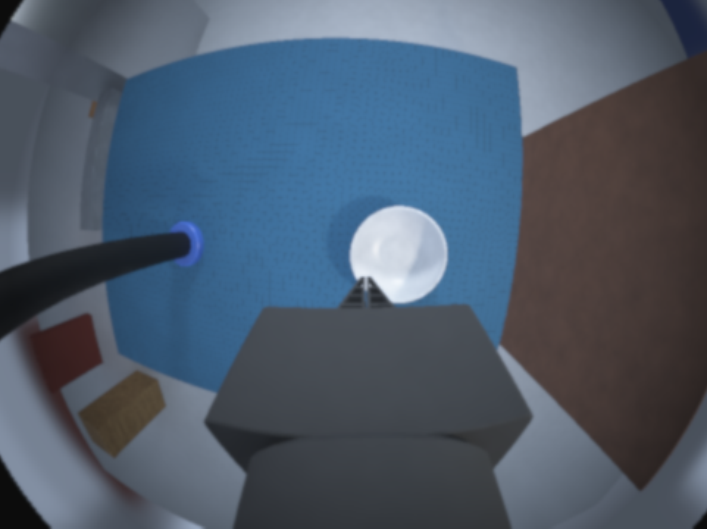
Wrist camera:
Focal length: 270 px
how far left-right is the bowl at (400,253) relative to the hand 61 mm to the right
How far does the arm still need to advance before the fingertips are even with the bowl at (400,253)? 262 mm
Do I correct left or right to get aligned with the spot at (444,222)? right
